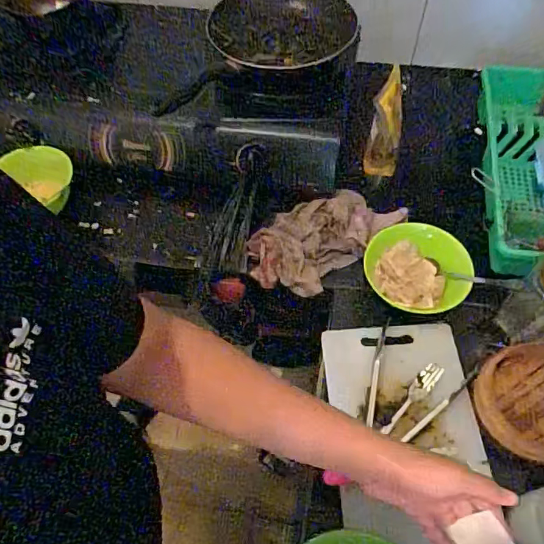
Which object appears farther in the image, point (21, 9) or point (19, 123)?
point (19, 123)

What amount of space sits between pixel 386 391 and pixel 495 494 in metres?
0.226

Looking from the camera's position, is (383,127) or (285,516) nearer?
(285,516)

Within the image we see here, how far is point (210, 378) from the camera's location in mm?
448

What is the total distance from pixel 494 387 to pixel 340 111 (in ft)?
1.549

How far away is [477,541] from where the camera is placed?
1.480ft

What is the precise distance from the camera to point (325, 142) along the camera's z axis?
759 mm

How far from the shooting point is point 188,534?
46.0cm

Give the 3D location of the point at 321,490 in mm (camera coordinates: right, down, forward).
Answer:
(55, 240, 490)

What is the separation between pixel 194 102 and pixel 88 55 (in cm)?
17.1

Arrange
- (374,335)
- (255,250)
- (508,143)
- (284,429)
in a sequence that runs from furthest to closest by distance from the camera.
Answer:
1. (508,143)
2. (255,250)
3. (374,335)
4. (284,429)

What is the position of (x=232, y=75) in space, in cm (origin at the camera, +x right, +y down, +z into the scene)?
(-6.1, -30.5, 72.3)

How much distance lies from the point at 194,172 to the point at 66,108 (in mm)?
234

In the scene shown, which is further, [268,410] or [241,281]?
[241,281]

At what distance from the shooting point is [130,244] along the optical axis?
0.771 m

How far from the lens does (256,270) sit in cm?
74.7

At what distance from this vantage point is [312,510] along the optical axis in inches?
19.12

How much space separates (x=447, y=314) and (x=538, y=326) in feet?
0.430

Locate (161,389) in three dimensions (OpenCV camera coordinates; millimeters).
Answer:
(-110, 116, 446)

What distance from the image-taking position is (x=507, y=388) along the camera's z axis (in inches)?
23.87

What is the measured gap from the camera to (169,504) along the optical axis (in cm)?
46.3

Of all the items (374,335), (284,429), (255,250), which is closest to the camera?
(284,429)

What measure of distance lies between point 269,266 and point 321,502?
36.8 centimetres
